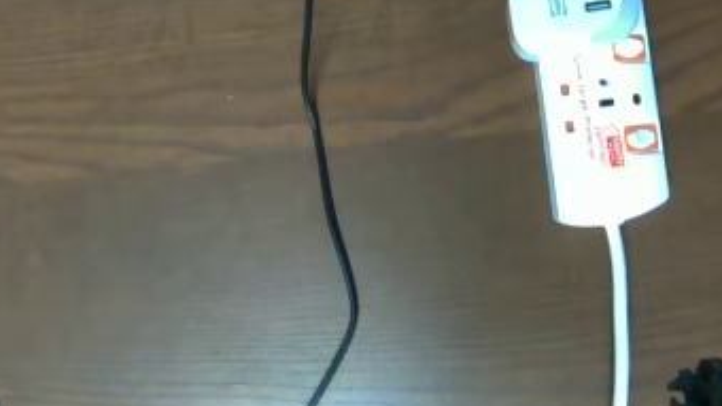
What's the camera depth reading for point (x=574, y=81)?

0.418 m

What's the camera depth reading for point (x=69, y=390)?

0.481 m

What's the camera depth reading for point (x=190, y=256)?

0.472 m

